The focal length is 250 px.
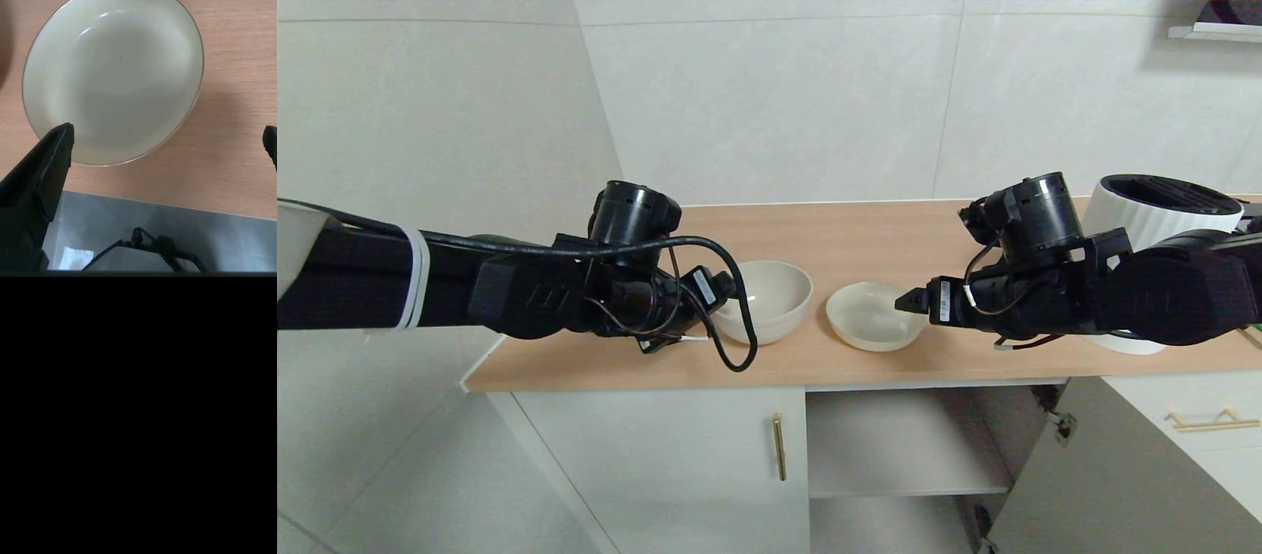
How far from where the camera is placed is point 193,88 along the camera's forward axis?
17.4 centimetres

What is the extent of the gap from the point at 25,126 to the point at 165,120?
0.407ft

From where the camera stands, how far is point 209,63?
0.608 feet

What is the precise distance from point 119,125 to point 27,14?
0.160 metres

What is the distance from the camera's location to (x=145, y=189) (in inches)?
7.00

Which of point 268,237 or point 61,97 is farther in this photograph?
point 268,237

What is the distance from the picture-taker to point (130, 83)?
0.202 meters

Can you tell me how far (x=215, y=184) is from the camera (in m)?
0.163

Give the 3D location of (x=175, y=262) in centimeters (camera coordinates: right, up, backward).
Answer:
(11.7, -38.2, -76.6)

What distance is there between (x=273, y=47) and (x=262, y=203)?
11.0 centimetres

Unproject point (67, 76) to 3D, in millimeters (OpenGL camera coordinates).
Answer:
(-59, 53, -216)

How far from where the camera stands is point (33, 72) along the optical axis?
0.204 m

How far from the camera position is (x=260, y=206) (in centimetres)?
15.2

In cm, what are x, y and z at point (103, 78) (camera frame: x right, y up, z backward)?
(-2.8, 4.9, -21.0)

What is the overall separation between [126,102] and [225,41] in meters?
0.089

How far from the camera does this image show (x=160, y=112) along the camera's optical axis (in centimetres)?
18.9

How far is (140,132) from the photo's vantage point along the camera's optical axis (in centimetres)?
19.4

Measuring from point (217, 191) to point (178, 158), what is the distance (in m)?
0.034

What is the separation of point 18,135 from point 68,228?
935 millimetres

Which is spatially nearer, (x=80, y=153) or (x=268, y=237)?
(x=80, y=153)
